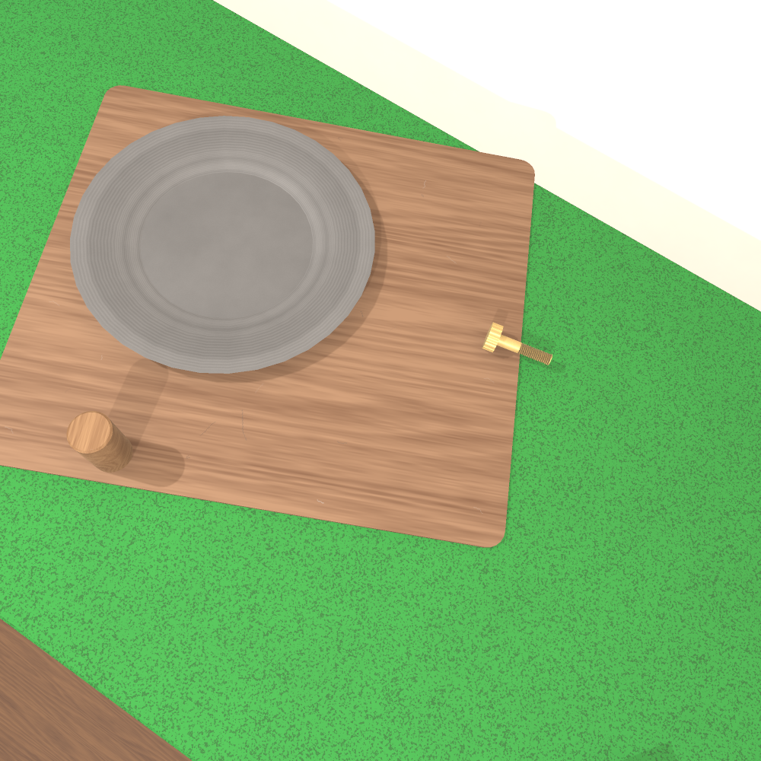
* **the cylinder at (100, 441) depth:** 18.3 inches
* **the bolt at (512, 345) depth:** 22.3 inches
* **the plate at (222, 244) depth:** 23.2 inches
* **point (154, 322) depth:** 21.7 inches
